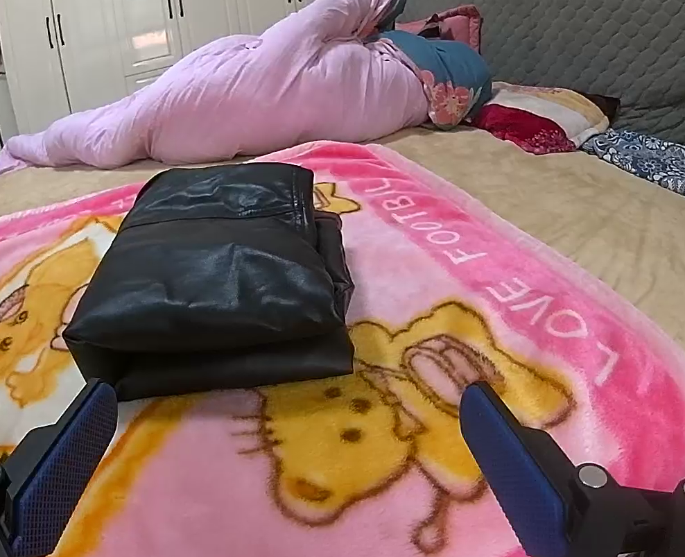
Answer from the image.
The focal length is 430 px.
Prompt: Looking at this photo, what's the depth of point (130, 500), in inches?
Response: 8.2 inches

Prompt: distance from camera to point (426, 7), in inches?
Response: 63.0 inches

Prompt: From where this photo was taken, how far away is the bed at (631, 241), in inches?
Response: 18.8 inches

Prompt: Which has the larger distance to the camera, point (618, 400) or point (464, 324)?
Response: point (464, 324)

Prompt: I'd like the distance from the camera to point (125, 469). I need it in inches.
Response: 9.0 inches

Prompt: camera to point (55, 470) distance pls
I need it in inches.
Response: 2.8 inches

Prompt: what depth is point (431, 37) at
I need it in inches.
Response: 54.4 inches

